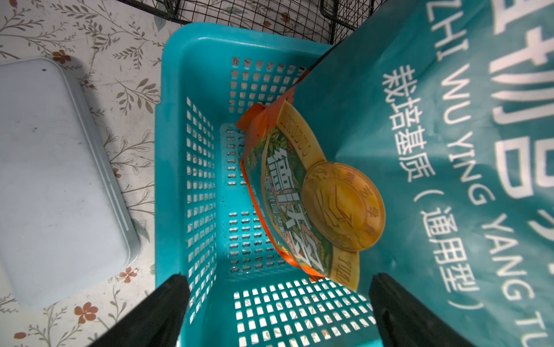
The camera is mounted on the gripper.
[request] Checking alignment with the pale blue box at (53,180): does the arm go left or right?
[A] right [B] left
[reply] [B] left
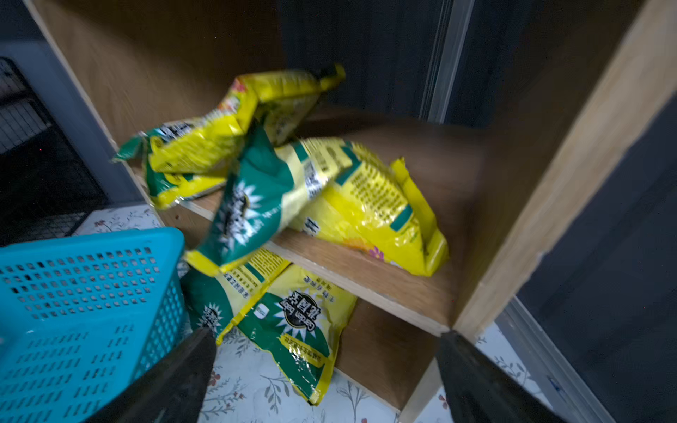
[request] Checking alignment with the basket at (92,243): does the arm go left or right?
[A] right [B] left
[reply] [B] left
